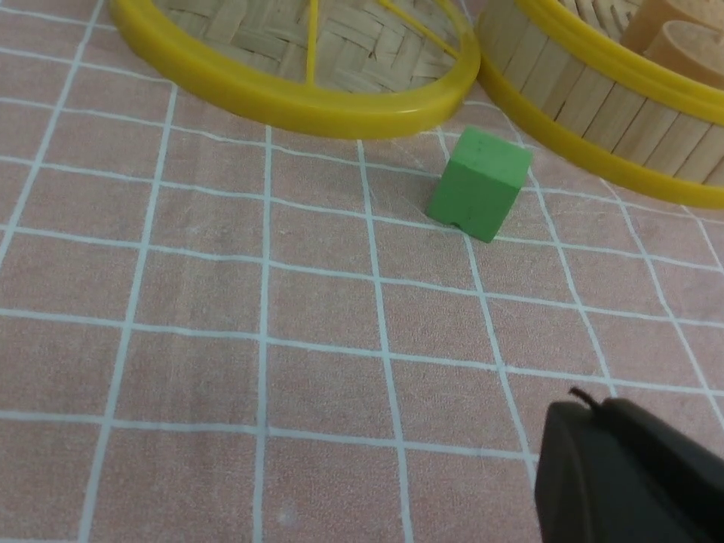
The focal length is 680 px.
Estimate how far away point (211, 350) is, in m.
0.238
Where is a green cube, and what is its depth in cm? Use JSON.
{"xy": [479, 185], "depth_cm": 30.6}
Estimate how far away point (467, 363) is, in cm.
26.4
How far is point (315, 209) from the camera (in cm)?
30.5
